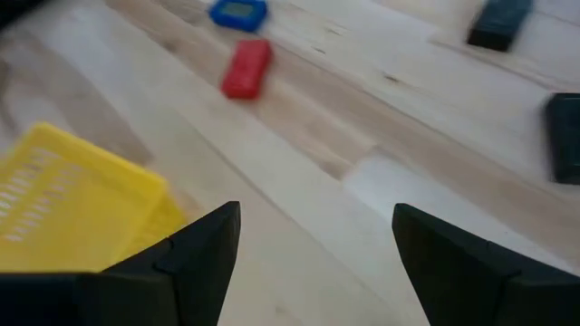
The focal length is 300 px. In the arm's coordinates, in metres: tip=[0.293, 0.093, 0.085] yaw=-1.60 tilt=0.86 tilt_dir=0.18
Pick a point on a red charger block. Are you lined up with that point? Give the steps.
Red charger block: at (252, 57)
Spot straight below the gripper: (341, 261)
Error right in the image: about -0.067 m
Error up in the image: about 0.186 m
Image right, in the arm's axes = (cos(yaw), sin(yaw)) = (cos(-1.60), sin(-1.60)) = (-0.029, -1.000)
Image up, in the arm's axes = (-sin(yaw), cos(yaw)) = (1.000, -0.029)
Move = error right * image right + error up * image up = -0.067 * (-0.029, -1.000) + 0.186 * (1.000, -0.029) = (0.188, 0.062) m
Target = tip + move = (0.293, 0.093) + (0.188, 0.062) = (0.481, 0.155) m
Distance to move = sqrt(0.188^2 + 0.062^2) = 0.198 m
Lined up (within 0.02 m)? 0.198 >= 0.02, so no
